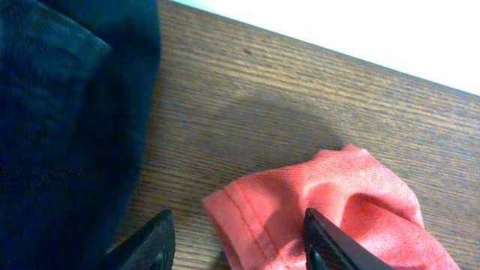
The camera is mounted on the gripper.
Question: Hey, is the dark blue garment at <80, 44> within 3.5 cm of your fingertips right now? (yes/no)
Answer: no

